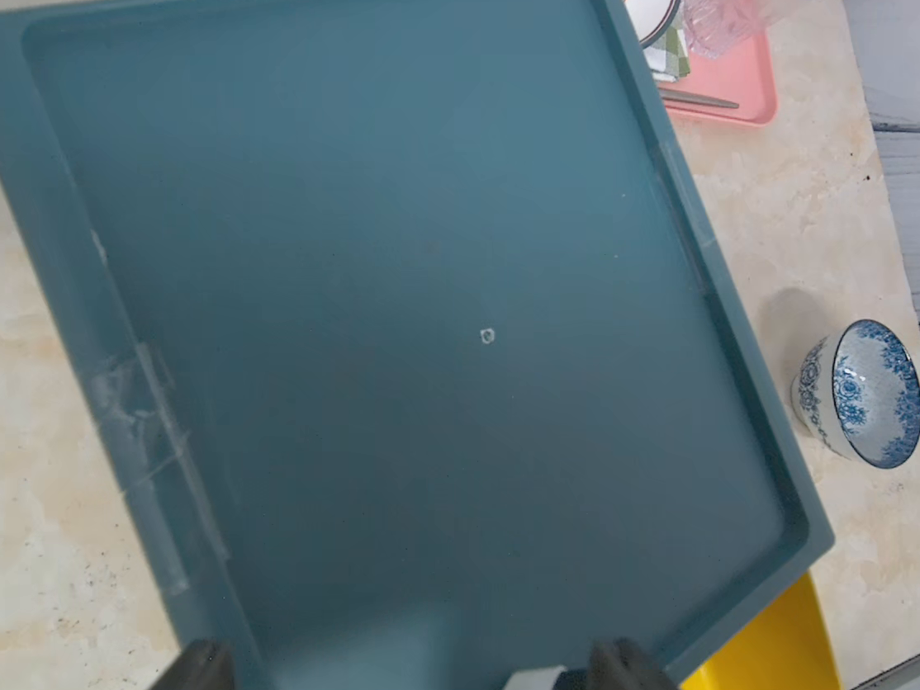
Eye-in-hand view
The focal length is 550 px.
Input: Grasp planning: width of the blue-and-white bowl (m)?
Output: approximately 0.122 meters
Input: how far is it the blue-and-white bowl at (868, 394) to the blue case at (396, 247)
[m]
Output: approximately 0.561 meters
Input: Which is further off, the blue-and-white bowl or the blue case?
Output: the blue-and-white bowl
